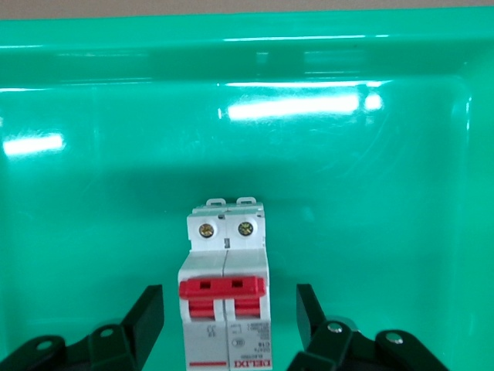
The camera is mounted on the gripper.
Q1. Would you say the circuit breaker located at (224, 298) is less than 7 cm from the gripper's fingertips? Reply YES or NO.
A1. YES

